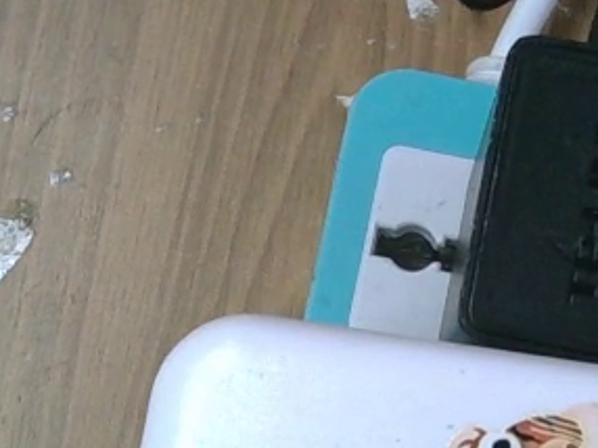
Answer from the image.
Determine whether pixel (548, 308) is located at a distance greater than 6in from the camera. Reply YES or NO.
NO

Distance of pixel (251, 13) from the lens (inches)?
The depth is 7.2in.

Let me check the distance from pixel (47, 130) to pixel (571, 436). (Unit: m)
I get 0.140m.

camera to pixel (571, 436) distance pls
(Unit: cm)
I'd say 6.8cm.

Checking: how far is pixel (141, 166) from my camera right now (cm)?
It's about 17.7cm away.

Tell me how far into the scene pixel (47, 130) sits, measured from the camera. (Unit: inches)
7.1in from the camera.

